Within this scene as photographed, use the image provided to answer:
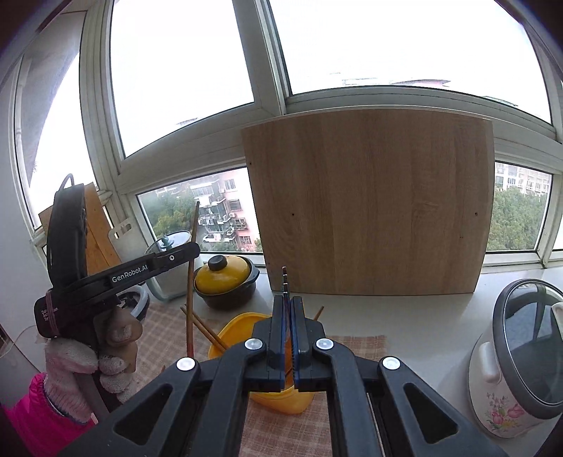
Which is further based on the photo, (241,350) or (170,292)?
(170,292)

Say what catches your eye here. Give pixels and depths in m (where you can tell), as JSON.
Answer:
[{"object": "large wooden board", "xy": [366, 211], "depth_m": 0.409}, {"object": "metal fork", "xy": [285, 281]}, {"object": "holder", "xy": [239, 327], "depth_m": 0.318}, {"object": "floral rice cooker", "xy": [521, 359]}]

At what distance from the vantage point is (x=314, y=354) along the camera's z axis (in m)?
0.073

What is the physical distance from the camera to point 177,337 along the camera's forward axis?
0.465m

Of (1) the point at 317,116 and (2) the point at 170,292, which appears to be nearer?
(1) the point at 317,116

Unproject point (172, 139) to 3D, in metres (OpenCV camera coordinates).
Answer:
(-0.315, -0.300, 0.506)

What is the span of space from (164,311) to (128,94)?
0.771 meters

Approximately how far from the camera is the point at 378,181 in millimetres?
376

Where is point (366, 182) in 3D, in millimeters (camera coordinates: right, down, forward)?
(161, -120, 385)

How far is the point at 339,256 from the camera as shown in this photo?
0.471 m

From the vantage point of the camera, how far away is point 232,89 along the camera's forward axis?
0.419 meters

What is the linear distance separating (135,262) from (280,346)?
0.400 feet

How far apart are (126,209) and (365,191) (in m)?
0.875

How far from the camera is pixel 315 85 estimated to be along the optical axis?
0.400 metres

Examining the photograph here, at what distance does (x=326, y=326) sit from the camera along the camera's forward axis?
0.438 meters

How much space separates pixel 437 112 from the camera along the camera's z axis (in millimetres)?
273

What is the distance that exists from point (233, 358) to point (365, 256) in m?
0.430

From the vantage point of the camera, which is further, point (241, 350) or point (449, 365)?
point (449, 365)
